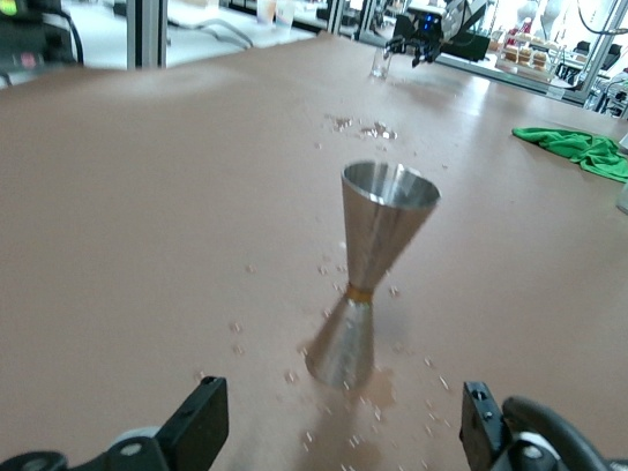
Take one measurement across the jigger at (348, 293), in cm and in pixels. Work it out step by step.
True span ~ 12.7 cm
Endpoints: (315, 378), (399, 164)
Span in pixels = sqrt((399 - 315)**2 + (378 - 164)**2) = 230 px
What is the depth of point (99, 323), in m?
0.245
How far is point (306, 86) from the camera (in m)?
0.867
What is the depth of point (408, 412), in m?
0.245
